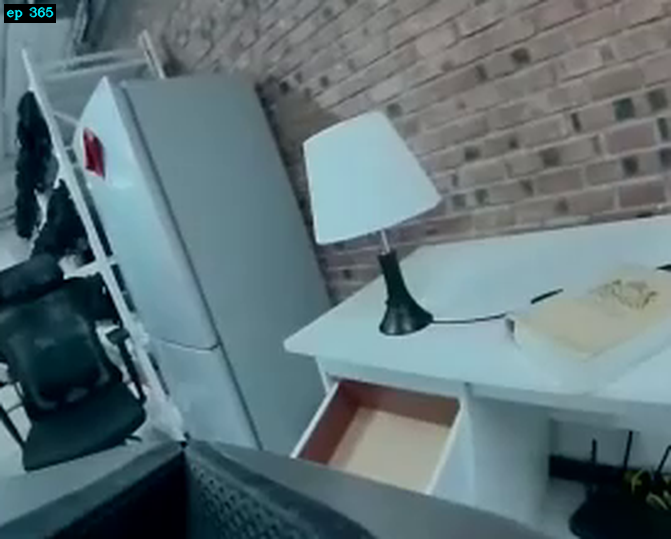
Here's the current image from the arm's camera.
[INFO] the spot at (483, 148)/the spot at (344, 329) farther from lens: spot at (483, 148)
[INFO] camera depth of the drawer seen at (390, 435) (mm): 794
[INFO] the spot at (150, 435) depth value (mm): 1741
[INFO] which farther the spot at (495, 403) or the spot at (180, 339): spot at (180, 339)
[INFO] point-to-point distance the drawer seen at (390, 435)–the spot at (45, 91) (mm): 1674
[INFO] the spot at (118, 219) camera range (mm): 1113
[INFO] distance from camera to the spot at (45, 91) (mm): 1079
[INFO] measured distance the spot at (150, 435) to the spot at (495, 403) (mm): 1770
